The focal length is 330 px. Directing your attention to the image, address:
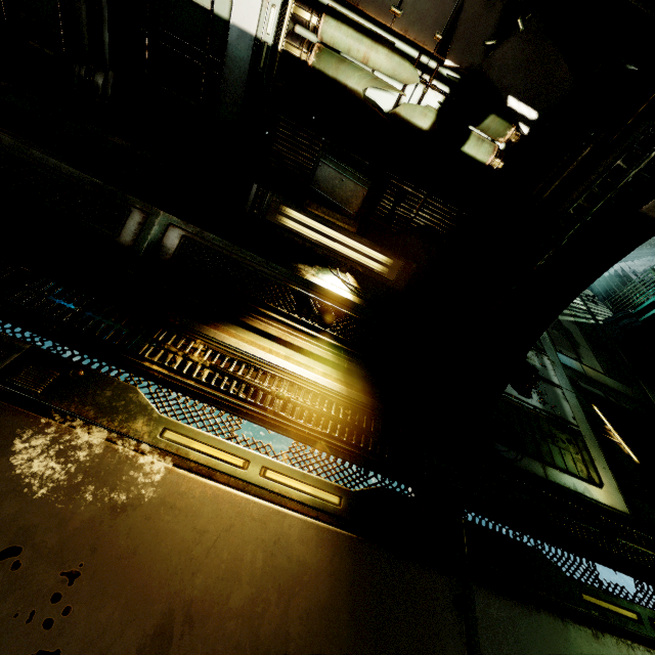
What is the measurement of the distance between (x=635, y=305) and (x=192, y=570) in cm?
1307

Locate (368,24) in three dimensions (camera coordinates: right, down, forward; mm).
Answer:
(456, -3337, 3602)

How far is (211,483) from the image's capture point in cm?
223

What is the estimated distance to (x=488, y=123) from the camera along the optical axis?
3.79m

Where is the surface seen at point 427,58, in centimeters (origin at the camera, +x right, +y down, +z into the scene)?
(112, -303, 369)

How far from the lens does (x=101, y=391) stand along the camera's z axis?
90.9 inches

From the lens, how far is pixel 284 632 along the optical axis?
6.16ft

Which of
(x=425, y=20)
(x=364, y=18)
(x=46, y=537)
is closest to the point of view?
(x=46, y=537)

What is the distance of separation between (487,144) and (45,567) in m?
5.33

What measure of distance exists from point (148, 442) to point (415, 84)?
458 cm

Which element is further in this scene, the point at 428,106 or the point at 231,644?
the point at 428,106

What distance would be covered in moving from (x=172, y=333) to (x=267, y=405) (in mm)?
1057

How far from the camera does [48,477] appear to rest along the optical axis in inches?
75.7

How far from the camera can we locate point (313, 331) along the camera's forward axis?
347 cm

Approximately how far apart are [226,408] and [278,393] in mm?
462

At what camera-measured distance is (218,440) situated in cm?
240

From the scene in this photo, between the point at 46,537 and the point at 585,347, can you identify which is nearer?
the point at 46,537

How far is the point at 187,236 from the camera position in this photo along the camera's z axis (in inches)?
130

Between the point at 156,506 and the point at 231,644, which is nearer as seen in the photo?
the point at 231,644

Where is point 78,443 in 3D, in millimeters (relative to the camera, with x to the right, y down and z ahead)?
(-1589, 741, 2088)

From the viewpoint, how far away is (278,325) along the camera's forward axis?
11.2 ft

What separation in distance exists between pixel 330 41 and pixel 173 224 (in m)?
2.66

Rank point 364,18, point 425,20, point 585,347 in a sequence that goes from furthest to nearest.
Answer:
point 585,347
point 364,18
point 425,20
